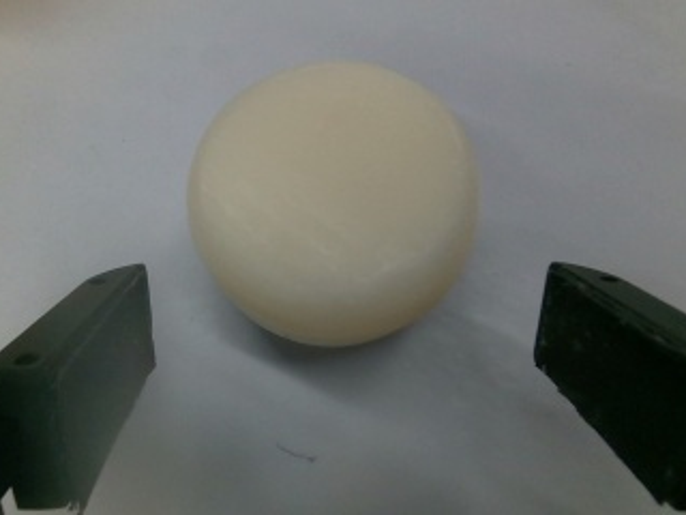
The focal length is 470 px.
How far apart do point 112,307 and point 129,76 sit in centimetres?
11.2

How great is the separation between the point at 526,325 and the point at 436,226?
4.9cm

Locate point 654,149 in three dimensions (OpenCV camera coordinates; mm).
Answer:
(92, -32, 146)

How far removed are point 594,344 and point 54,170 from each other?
15.4cm

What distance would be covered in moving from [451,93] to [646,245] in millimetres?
71

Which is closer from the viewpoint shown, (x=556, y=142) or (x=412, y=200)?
(x=412, y=200)

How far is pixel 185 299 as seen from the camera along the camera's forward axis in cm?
12.9

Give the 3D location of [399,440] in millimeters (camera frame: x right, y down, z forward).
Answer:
(14, 46, 119)

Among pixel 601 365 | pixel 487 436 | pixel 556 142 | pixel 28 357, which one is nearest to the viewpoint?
pixel 28 357

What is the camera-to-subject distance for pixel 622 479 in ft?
0.38

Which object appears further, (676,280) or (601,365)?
(676,280)

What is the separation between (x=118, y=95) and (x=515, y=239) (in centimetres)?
13.5

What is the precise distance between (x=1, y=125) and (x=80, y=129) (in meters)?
0.03

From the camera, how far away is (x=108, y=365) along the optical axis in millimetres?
73

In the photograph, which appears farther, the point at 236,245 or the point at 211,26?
the point at 211,26

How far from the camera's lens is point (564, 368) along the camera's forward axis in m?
0.09

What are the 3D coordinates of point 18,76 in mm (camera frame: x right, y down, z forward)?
(-115, -64, 154)

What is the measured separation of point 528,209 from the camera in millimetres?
139

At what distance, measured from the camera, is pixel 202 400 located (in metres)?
0.12

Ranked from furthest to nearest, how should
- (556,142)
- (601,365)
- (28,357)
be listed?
1. (556,142)
2. (601,365)
3. (28,357)

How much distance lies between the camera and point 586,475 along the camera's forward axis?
117mm

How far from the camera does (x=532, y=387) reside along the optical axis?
0.405ft

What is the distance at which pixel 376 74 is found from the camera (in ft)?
0.36
